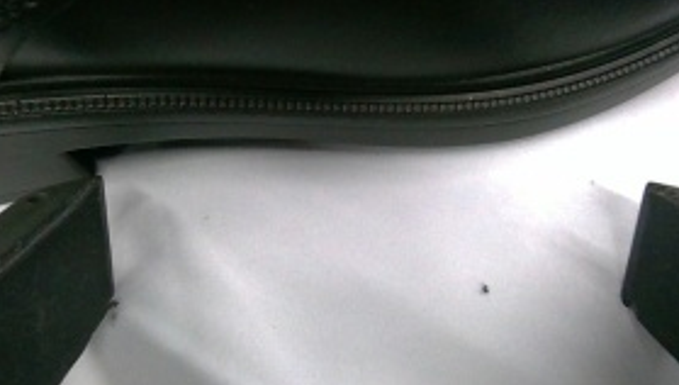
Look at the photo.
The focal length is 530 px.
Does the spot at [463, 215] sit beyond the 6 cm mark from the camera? Yes.
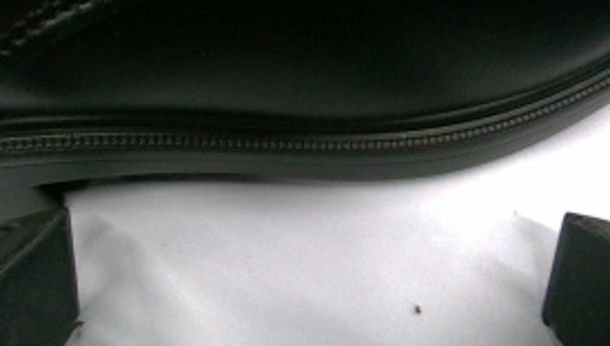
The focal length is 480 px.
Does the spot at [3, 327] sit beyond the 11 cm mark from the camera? No.
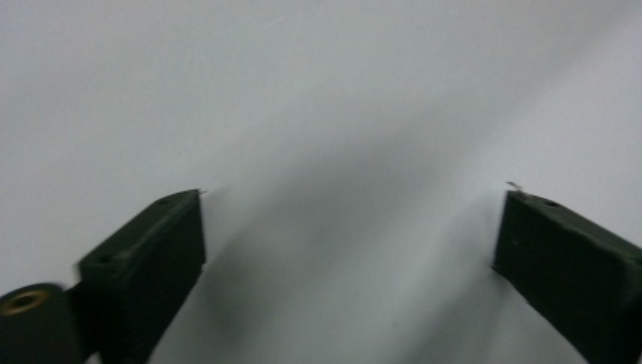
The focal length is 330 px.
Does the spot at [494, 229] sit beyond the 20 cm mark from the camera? No.
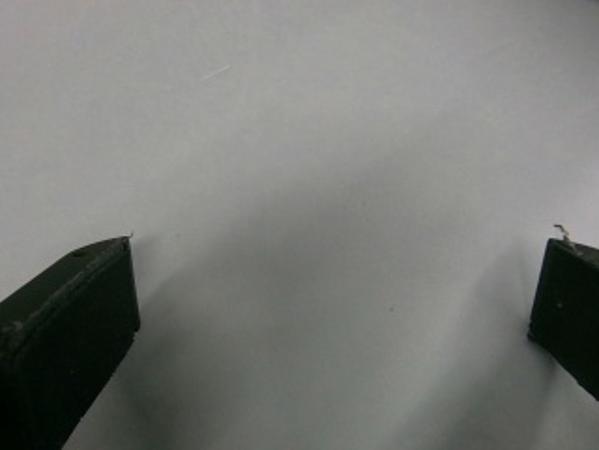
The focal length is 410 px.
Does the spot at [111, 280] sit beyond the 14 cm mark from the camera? No.
